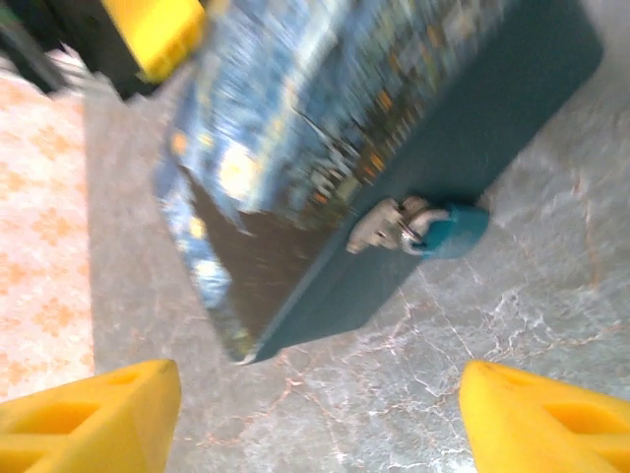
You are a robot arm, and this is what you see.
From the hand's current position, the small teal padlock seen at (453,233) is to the right.
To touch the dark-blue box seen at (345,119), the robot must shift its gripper 0.8 cm to the right, 5.2 cm up and 5.2 cm forward.
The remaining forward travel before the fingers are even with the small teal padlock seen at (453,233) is 6.1 cm.
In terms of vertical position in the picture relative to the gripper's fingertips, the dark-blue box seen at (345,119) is further up.
